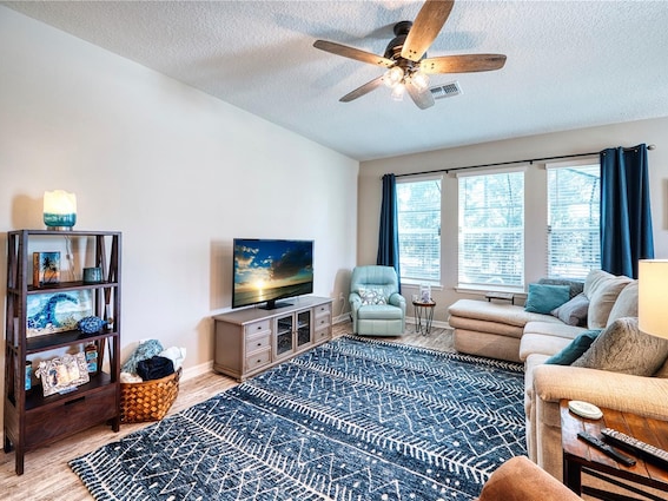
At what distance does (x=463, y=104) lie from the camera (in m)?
3.22

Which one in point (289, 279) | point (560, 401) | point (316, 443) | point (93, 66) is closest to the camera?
point (560, 401)

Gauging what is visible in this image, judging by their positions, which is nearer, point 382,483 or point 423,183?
point 382,483

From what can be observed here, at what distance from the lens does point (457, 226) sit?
15.3 ft

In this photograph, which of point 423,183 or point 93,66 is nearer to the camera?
point 93,66

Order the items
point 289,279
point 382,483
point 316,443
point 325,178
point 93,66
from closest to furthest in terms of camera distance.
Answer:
point 382,483 → point 316,443 → point 93,66 → point 289,279 → point 325,178

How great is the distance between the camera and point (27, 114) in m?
2.13

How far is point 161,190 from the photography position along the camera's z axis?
9.28ft

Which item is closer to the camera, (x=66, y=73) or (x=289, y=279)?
(x=66, y=73)

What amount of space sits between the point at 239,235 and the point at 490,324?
295cm

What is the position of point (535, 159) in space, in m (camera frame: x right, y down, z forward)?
(2.66, -1.19, 4.08)

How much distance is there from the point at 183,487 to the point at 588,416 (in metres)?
1.95

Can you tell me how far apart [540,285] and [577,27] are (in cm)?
264

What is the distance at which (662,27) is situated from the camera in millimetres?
1990

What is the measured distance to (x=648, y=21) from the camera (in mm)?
1943

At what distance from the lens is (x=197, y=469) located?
182cm

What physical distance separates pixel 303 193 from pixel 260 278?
1479 millimetres

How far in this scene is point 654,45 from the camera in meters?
2.17

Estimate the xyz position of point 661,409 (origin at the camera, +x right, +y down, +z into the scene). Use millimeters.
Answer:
(1332, 646, 1237)

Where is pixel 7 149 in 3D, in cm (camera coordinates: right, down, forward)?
(-202, -63, 205)

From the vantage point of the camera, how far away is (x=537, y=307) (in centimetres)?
355

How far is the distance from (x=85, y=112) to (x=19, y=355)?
1.67 m

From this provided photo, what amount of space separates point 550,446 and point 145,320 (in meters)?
2.90
